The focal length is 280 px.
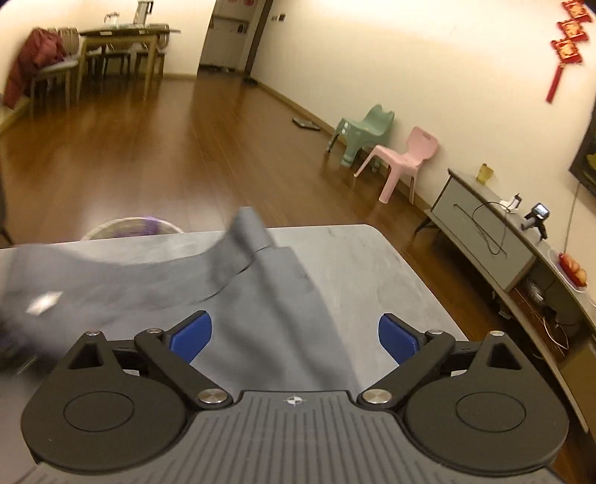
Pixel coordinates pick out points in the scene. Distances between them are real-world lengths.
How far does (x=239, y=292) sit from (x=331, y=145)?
2445mm

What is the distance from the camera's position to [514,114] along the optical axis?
3.719ft

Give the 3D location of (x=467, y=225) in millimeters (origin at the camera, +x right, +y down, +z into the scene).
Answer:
(881, -136, 1246)

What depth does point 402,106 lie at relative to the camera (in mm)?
1891

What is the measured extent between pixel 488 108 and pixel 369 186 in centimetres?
107.5

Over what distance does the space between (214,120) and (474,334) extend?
257.6cm

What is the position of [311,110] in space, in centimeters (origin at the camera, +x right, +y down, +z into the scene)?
(16.2, -163.2, 293.8)

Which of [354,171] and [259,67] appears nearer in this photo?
[354,171]

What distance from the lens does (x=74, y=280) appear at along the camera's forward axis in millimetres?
229

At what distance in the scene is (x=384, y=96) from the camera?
79.42 inches

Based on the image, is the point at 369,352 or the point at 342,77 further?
the point at 342,77

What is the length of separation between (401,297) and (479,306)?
123.6cm

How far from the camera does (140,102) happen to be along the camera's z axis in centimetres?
235.0

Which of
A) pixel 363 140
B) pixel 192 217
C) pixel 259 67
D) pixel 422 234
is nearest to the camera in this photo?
pixel 192 217

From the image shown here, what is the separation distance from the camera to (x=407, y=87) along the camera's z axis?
5.897 feet

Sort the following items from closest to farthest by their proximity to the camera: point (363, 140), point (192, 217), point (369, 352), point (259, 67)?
point (369, 352)
point (192, 217)
point (363, 140)
point (259, 67)

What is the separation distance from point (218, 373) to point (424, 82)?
223.0cm

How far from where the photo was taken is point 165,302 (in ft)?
0.84

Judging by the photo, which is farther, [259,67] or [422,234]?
[259,67]

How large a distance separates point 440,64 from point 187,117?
2.20 metres

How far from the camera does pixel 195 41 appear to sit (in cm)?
318.2

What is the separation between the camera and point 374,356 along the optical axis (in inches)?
11.35

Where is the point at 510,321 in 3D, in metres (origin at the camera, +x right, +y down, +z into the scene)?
(1.215, 0.398, 1.214)
